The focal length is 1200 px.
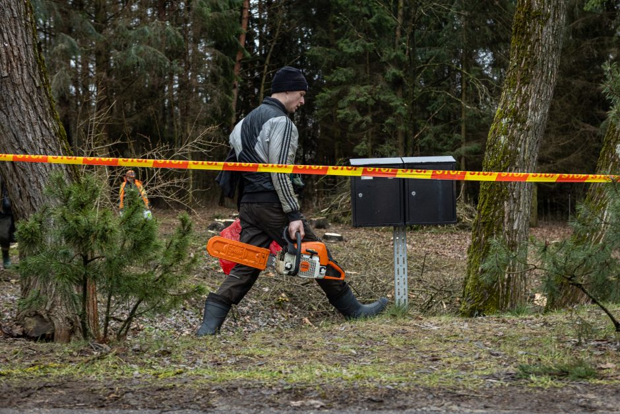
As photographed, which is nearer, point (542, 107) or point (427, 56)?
point (542, 107)

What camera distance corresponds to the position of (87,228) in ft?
24.1

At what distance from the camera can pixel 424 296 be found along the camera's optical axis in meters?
16.6

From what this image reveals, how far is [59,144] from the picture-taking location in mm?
9250

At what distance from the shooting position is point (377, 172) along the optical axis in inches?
460

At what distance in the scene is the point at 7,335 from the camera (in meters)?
9.01

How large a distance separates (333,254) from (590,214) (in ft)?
46.6

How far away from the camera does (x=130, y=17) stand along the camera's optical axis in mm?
36375

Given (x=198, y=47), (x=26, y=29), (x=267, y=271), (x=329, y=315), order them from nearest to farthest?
(x=26, y=29) < (x=329, y=315) < (x=267, y=271) < (x=198, y=47)

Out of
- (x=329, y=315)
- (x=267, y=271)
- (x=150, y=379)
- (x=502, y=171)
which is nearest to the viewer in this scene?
(x=150, y=379)

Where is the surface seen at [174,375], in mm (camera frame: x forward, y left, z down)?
(6977, 785, 974)

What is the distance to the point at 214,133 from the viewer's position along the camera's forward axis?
38250 mm

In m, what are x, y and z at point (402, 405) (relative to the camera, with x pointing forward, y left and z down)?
(5.83, -0.45, 0.96)

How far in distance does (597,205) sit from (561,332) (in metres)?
3.09

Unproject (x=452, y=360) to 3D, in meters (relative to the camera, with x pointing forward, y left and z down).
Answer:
(7.55, -0.89, 0.96)

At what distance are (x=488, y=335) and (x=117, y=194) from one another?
11.1 m

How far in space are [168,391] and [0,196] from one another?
12.2 metres

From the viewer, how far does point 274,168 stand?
994 centimetres

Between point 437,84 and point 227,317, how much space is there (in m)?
32.9

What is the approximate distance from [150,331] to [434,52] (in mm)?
34139

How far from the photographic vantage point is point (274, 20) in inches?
1944

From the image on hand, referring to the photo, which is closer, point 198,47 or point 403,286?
point 403,286

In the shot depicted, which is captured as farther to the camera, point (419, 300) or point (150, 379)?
point (419, 300)
